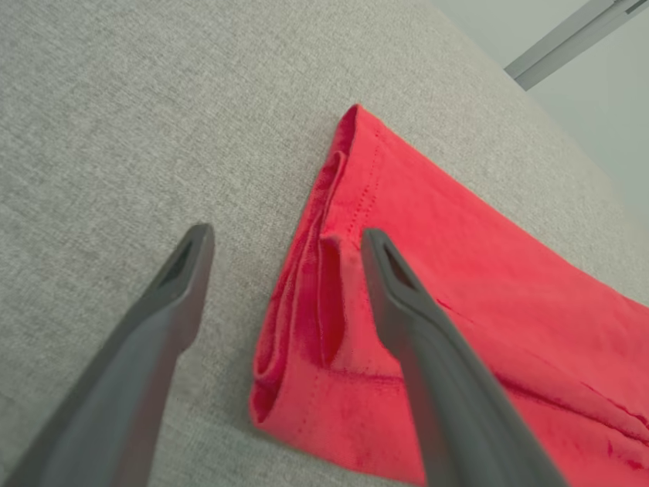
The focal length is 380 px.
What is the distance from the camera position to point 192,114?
0.447 feet

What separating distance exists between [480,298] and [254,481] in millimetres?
124

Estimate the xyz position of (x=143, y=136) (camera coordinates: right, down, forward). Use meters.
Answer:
(-0.061, -0.036, 0.122)

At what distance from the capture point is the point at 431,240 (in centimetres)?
17.5

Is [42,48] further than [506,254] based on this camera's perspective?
No

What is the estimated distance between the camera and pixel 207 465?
0.10 meters

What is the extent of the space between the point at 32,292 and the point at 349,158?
12.2cm

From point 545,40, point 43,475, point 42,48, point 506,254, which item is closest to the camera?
point 43,475

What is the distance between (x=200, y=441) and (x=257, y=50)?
0.16m

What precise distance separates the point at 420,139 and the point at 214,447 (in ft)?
0.60

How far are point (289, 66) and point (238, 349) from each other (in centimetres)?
13.3

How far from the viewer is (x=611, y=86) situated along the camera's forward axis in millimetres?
751

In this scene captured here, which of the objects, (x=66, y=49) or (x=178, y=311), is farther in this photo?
(x=66, y=49)

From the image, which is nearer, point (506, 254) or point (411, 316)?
point (411, 316)

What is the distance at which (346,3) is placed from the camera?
0.24m

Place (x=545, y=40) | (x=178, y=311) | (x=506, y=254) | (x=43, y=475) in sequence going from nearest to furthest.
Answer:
(x=43, y=475) → (x=178, y=311) → (x=506, y=254) → (x=545, y=40)

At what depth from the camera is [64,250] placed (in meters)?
0.10

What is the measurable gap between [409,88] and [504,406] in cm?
21.2

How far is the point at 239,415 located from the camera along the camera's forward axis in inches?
4.39

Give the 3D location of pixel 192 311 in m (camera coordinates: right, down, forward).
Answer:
(-0.031, 0.016, 0.086)

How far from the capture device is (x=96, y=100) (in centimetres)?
11.6

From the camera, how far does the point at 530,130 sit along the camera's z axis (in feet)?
1.10

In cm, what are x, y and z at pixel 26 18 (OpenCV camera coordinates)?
(-9.8, -7.5, 11.2)
